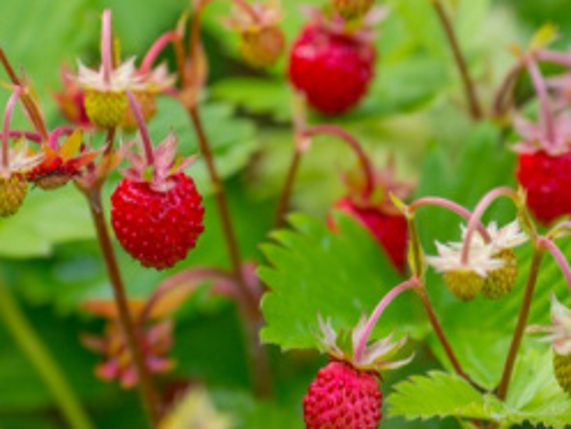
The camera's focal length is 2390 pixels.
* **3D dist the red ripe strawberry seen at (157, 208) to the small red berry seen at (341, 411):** 4 cm
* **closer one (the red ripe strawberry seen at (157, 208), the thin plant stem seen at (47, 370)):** The red ripe strawberry
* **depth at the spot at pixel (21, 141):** 31 cm
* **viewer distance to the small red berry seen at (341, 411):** 31 cm
